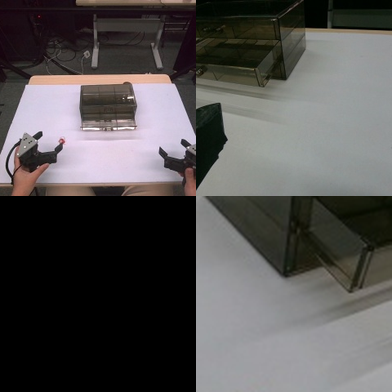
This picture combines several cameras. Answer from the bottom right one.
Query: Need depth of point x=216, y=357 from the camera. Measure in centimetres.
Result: approximately 23.0 centimetres
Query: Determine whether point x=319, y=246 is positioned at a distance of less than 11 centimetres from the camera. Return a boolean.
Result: false
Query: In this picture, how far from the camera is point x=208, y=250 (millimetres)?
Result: approximately 307 millimetres
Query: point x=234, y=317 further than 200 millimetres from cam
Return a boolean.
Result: true
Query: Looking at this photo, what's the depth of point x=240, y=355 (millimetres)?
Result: approximately 234 millimetres
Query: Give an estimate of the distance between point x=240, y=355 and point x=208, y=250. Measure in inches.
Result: approximately 4.0 inches
